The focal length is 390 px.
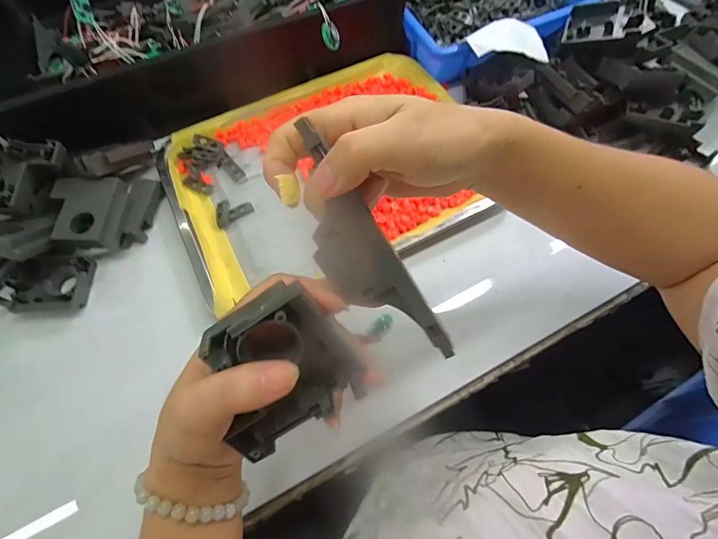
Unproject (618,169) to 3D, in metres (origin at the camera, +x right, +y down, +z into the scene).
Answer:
(0.152, -0.059, 0.232)

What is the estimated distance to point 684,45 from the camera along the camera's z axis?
1.567 ft

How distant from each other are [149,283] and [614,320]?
802mm

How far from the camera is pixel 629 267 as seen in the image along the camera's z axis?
0.287 meters

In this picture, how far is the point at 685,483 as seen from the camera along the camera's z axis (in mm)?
206

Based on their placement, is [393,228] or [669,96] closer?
[393,228]

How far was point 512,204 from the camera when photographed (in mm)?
253

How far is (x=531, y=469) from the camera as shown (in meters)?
0.232

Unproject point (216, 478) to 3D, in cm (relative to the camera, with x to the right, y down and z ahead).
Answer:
(-8.3, 12.1, 22.8)

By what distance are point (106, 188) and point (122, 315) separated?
0.446ft

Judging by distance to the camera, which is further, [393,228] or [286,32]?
[286,32]

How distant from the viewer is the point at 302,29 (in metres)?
0.465

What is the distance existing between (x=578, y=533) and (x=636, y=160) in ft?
0.659

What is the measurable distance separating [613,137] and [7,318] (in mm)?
678

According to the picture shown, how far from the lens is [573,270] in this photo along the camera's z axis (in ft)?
1.276

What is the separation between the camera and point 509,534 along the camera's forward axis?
207 mm

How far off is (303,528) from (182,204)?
1.944ft

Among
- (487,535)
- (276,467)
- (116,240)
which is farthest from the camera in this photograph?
(116,240)

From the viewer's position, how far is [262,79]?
19.71 inches

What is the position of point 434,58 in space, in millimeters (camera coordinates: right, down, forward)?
(91, -258, 472)

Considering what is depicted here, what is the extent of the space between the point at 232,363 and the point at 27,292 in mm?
346

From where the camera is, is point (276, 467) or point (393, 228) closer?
point (276, 467)

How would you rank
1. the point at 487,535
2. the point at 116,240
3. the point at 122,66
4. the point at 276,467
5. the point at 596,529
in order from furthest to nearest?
the point at 122,66 → the point at 116,240 → the point at 276,467 → the point at 487,535 → the point at 596,529
